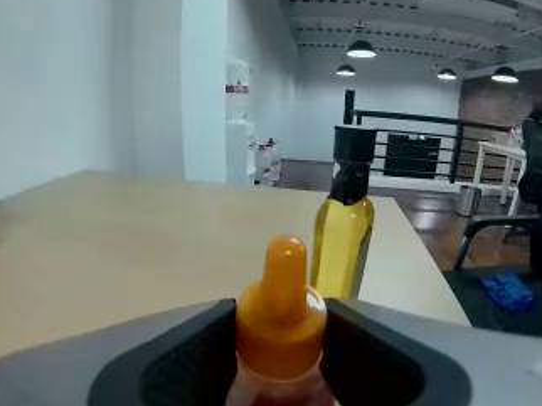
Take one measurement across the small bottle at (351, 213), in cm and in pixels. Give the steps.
Physical size ≈ 4.2 cm
Opposite edges: (321, 209), (372, 217)
Apparent size = √((372 − 321)² + (217 − 209)²) = 52 px
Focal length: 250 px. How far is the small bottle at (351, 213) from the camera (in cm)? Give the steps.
Depth = focal length × physical size ÷ apparent size = 250 × 4.2 ÷ 52 = 20.2 cm
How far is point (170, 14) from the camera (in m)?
0.901
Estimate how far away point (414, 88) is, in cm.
425.0
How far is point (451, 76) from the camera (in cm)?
399.5
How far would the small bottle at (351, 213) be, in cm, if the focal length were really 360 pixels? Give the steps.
Depth = focal length × physical size ÷ apparent size = 360 × 4.2 ÷ 52 = 29.1 cm
